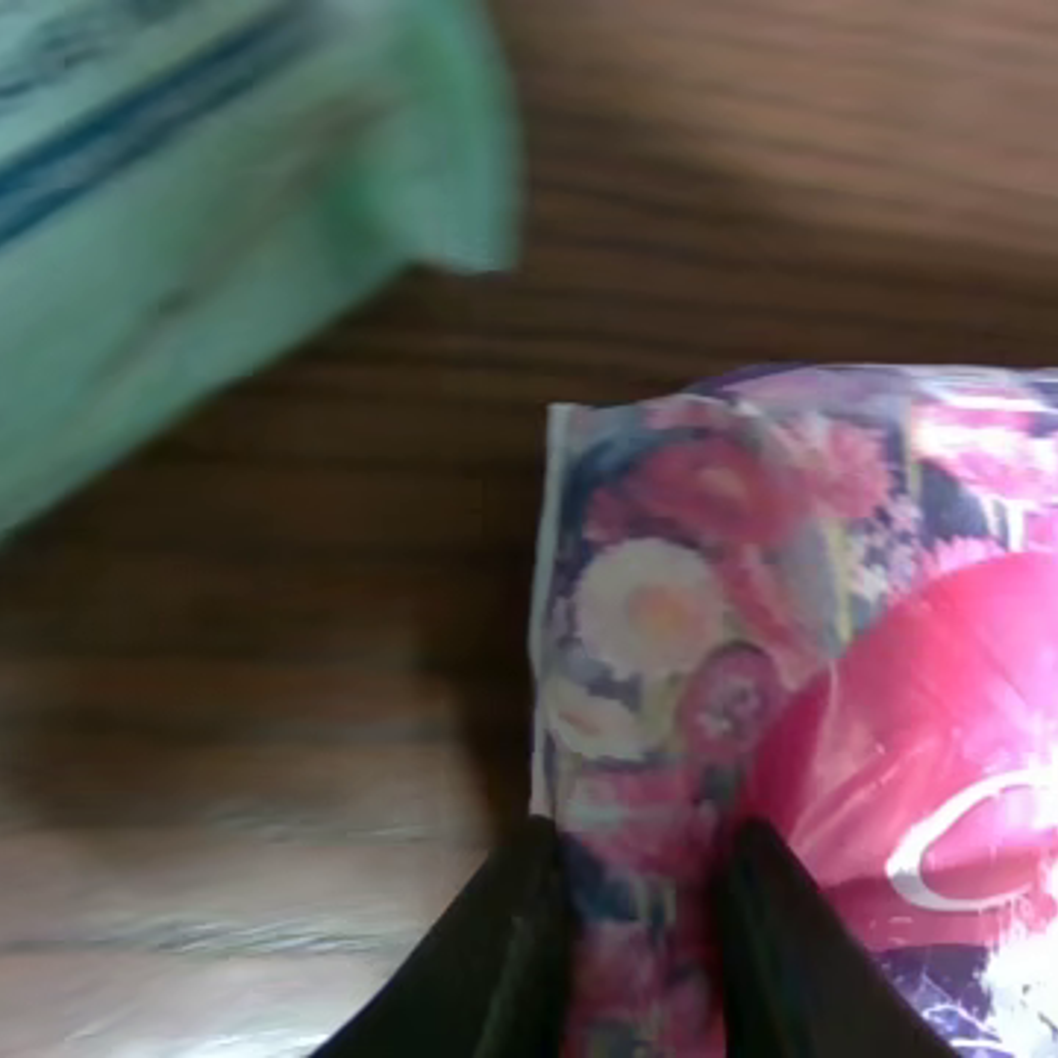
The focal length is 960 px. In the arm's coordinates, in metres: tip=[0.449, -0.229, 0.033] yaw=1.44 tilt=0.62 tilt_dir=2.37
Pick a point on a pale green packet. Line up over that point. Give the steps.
Pale green packet: at (83, 192)
Going straight down, the gripper lands at: (626, 869)
Gap right in the image ~ -0.053 m
Gap up in the image ~ 0.070 m
Image right, in the arm's axes = (cos(yaw), sin(yaw)) = (cos(1.44), sin(1.44)) = (0.130, 0.991)
Image up, in the arm's axes = (-sin(yaw), cos(yaw)) = (-0.991, 0.130)
Move = gap right * image right + gap up * image up = -0.053 * (0.130, 0.991) + 0.070 * (-0.991, 0.130) = (-0.076, -0.043) m
Goal = tip + move = (0.449, -0.229) + (-0.076, -0.043) = (0.373, -0.272) m
Length of the move = sqrt((-0.076)**2 + (-0.043)**2) = 0.087 m
Lined up before moving (within 0.02 m)? 0.087 >= 0.02, so no
